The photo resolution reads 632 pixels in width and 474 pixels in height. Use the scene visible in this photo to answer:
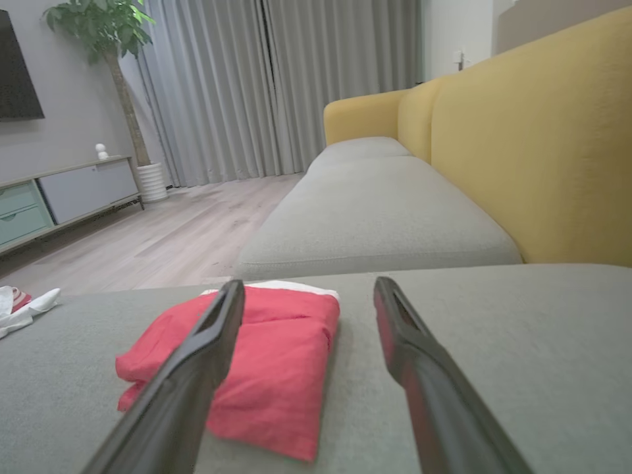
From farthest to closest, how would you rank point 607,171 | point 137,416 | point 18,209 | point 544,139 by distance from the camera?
point 18,209 > point 544,139 > point 607,171 > point 137,416

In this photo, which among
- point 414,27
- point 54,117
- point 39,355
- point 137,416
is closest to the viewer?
point 137,416

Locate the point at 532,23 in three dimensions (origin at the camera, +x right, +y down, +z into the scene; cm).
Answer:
(77.4, -76.5, 120.8)

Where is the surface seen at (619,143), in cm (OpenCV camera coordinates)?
(41.1, -12.6, 44.6)

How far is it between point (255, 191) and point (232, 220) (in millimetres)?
874

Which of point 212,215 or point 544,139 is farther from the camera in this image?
point 212,215

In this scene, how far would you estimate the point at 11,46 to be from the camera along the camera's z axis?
6.981ft

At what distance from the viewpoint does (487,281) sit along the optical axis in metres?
0.387

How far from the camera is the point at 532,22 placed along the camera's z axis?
119.9cm

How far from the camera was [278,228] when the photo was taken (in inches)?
29.30

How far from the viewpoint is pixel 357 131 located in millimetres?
2710

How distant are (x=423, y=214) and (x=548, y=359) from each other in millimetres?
460

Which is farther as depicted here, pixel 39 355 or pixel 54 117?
pixel 54 117

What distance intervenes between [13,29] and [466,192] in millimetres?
3062

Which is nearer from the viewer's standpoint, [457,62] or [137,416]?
[137,416]

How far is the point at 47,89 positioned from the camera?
8.052ft

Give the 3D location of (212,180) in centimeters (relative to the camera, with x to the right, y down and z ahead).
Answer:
(-124.9, -67.3, 391.6)

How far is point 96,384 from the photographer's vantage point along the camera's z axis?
0.907 feet

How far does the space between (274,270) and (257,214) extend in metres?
1.698

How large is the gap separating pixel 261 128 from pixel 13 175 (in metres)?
2.251

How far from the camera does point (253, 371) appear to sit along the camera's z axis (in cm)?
20.9

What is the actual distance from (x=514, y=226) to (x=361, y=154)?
1.203 meters

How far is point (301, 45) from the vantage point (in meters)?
3.345
